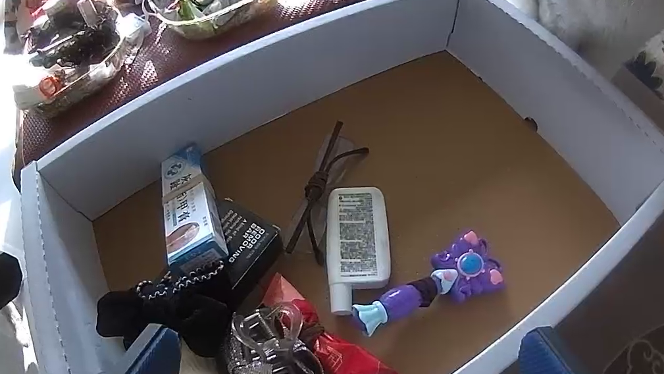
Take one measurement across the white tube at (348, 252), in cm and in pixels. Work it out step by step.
Physical span ≈ 5.1 cm
Opposite edges: (325, 254), (390, 250)
Span in pixels = √((390 - 325)² + (254 - 250)²) = 65 px
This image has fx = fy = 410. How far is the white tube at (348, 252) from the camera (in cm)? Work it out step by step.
Distance from the camera = focal length · physical span / span in pixels = 410 · 5.1 / 65 = 32.2 cm
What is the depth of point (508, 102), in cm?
41.1
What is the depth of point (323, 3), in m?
0.641
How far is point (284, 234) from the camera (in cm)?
34.2
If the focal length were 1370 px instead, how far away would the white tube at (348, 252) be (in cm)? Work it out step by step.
Distance from the camera = focal length · physical span / span in pixels = 1370 · 5.1 / 65 = 107.5 cm
